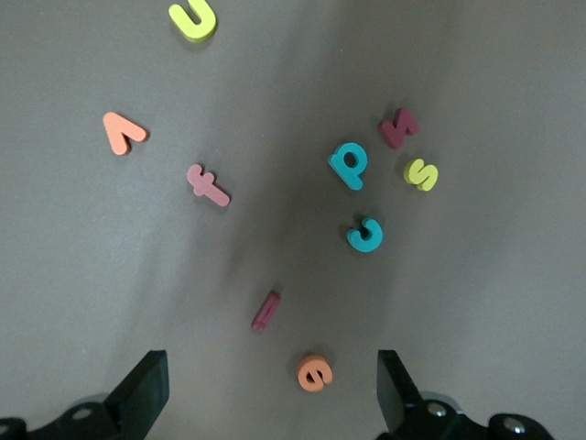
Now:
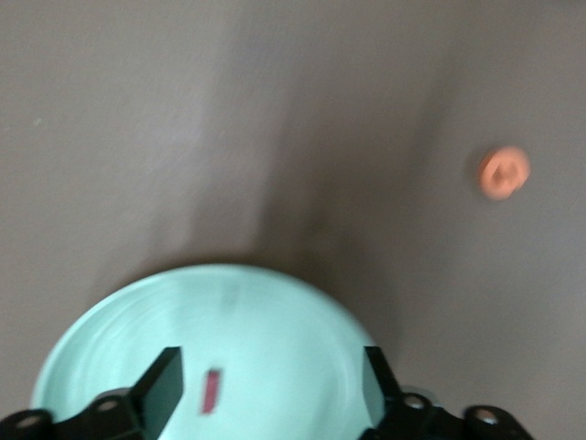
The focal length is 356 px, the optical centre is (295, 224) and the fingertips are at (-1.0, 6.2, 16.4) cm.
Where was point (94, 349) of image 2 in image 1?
out of view
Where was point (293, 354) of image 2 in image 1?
out of view
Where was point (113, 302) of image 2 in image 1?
out of view
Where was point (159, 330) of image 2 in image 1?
out of view
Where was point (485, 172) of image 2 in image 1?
[300, 372]
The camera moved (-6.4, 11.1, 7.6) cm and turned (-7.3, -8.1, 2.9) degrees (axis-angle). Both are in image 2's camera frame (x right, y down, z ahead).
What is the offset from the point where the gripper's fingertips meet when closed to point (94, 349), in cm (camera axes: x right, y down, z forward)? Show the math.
Same point in image 1: out of view, so can't triangulate
Depth by eye ≈ 19.7 cm
Right of the camera ≈ -11.3 cm
Down from the camera ≈ 7.0 cm
From the fingertips = (right, down, depth) − fingertips = (-11.3, 7.0, 19.7) − (-1.0, 6.2, 16.4) = (-10.3, 0.8, 3.3) cm
Between the fingers? no
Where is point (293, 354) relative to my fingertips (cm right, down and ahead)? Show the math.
Same point in image 1: out of view, so can't triangulate
Depth by eye ≈ 21.3 cm
Right of the camera = (x − centre x) × depth ÷ focal length = (293 − 295) × 21.3 ÷ 356 = -0.1 cm
Down from the camera = (y − centre y) × depth ÷ focal length = (354 − 224) × 21.3 ÷ 356 = 7.8 cm
From the fingertips = (right, down, depth) − fingertips = (-0.1, 7.8, 21.3) − (-1.0, 6.2, 16.4) = (0.9, 1.6, 4.9) cm
Between the fingers? no
